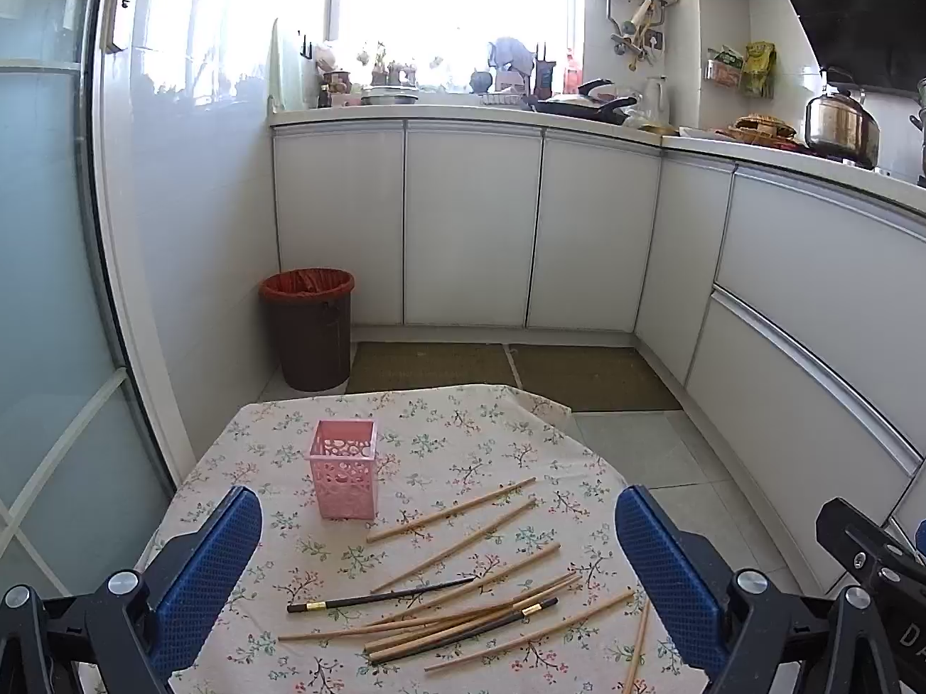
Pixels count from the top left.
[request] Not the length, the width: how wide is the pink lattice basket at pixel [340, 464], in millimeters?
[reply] 72 mm
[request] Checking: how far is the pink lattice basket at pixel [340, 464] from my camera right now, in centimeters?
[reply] 46.5 cm
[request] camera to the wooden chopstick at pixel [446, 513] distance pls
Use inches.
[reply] 20.4 in
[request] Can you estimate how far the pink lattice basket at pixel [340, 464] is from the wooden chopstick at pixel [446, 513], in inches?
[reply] 5.8 in
